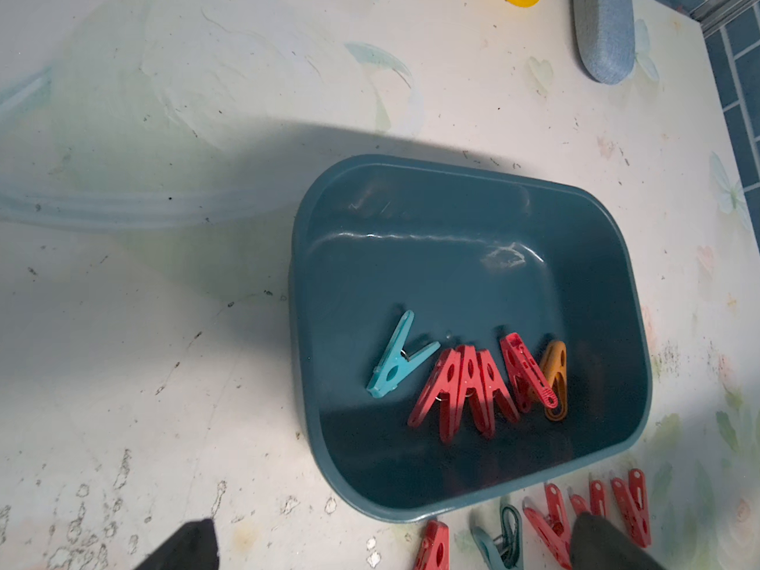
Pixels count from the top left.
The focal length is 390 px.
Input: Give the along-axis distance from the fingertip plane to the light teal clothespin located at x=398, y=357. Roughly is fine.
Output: The light teal clothespin located at x=398, y=357: 14 cm.
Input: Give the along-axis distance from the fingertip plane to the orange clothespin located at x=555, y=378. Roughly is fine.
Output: The orange clothespin located at x=555, y=378: 18 cm.
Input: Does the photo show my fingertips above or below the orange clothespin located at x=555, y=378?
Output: The fingertips appear below the orange clothespin located at x=555, y=378 in the photo.
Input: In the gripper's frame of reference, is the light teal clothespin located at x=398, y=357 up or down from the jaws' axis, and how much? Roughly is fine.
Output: You'd move 5 cm down.
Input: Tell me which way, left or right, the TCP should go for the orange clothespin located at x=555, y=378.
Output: Right, I think.
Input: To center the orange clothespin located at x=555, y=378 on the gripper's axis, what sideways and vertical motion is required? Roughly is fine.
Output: Move the gripper 12 cm right and 10 cm down.
